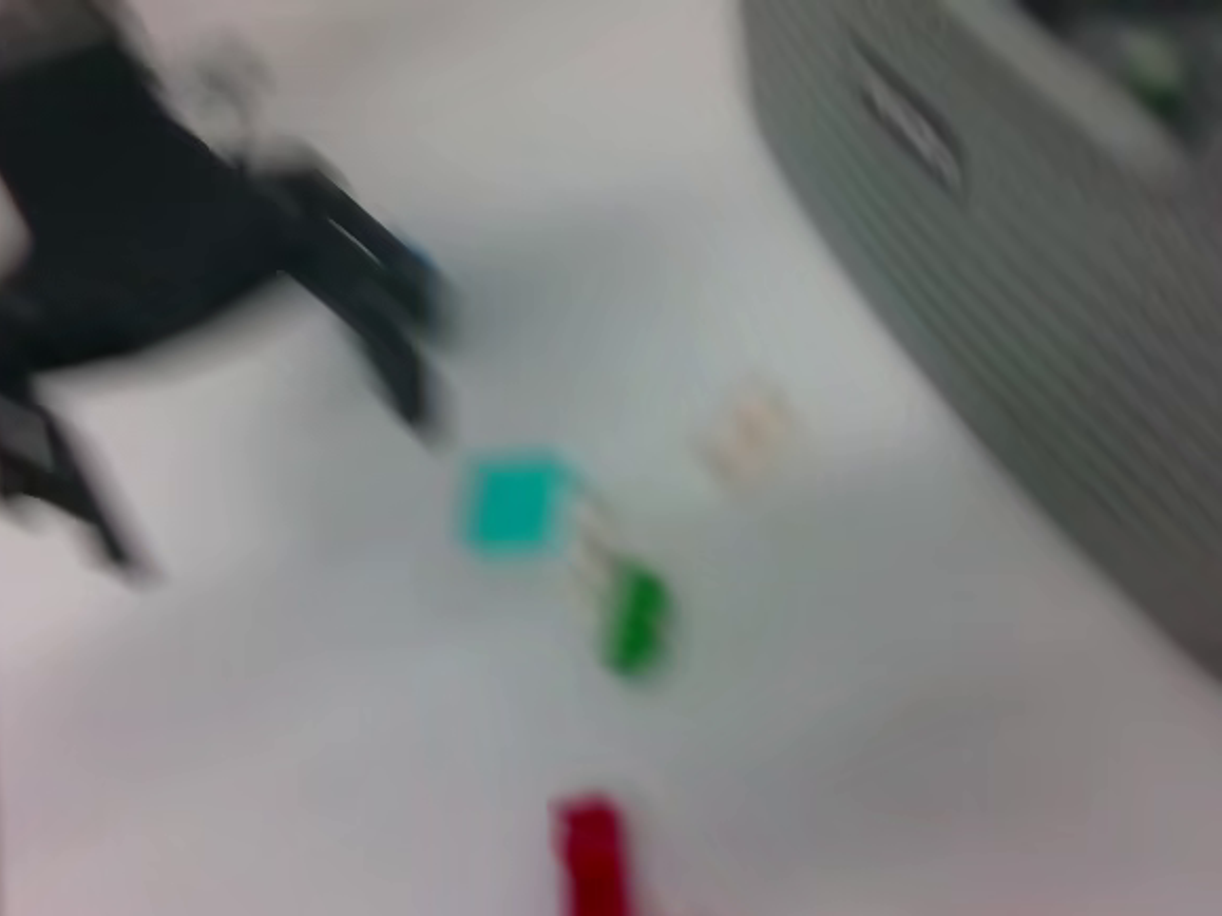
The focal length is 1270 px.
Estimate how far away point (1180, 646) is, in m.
0.33
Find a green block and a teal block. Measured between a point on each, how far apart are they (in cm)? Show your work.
Green block: pixel (636, 617), depth ≈ 36.9 cm
Teal block: pixel (509, 503), depth ≈ 39.9 cm
Gap in the image plane ≈ 5.0 cm
Depth gap = 39.9 − 36.9 = 3.0 cm
Straight-line distance = √(gap in the image plane² + depth gap²) = √(5.0² + 3.0²) = 5.8 cm
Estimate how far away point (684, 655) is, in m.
0.36
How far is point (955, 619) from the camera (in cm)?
34.5
